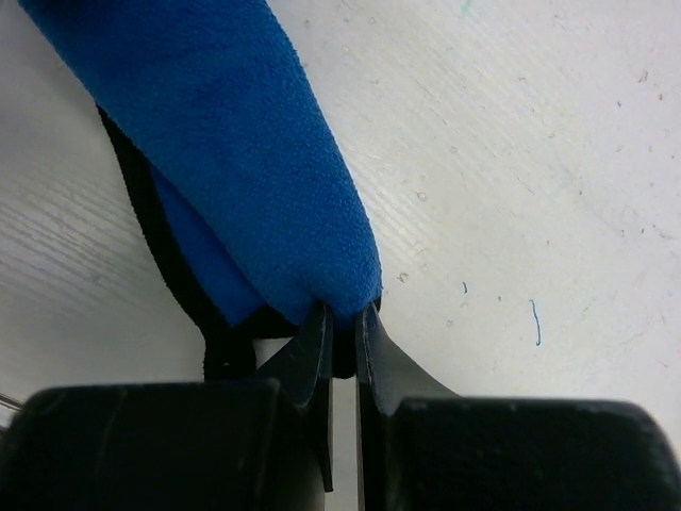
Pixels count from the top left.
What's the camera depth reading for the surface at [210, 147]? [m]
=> About 0.130 m from the camera.
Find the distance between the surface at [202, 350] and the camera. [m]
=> 0.161 m, roughly.
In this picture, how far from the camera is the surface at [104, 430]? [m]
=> Roughly 0.032 m.
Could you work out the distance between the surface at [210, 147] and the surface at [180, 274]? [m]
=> About 0.049 m apart.
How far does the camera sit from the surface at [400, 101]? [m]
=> Close to 0.173 m.
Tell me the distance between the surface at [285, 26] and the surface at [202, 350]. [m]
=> Roughly 0.128 m in a straight line.
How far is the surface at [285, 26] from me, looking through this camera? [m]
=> 0.158 m from the camera.
